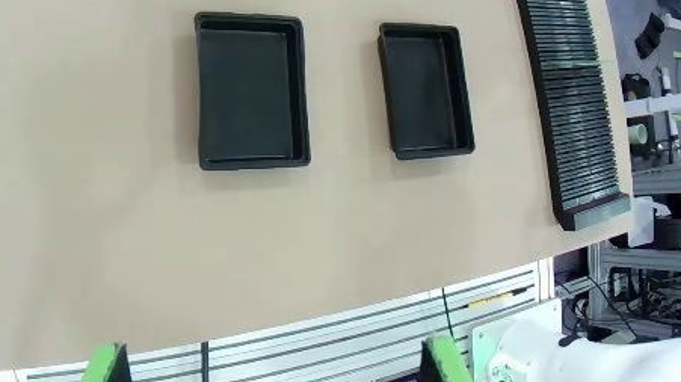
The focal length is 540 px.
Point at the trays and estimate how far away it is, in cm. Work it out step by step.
Pixel: (252, 91)
Endpoints: (251, 16), (254, 168)
Size in the image = √((254 − 251)² + (168 − 16)²) = 152 px
Physical size ≈ 19.0 cm
Distance = focal length × physical size / size in the image = 540 × 19.0 / 152 = 67.5 cm
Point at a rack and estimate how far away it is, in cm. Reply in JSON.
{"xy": [570, 88], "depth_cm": 84.3}
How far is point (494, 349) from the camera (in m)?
0.950
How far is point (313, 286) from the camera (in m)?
0.696
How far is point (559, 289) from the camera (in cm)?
185.4
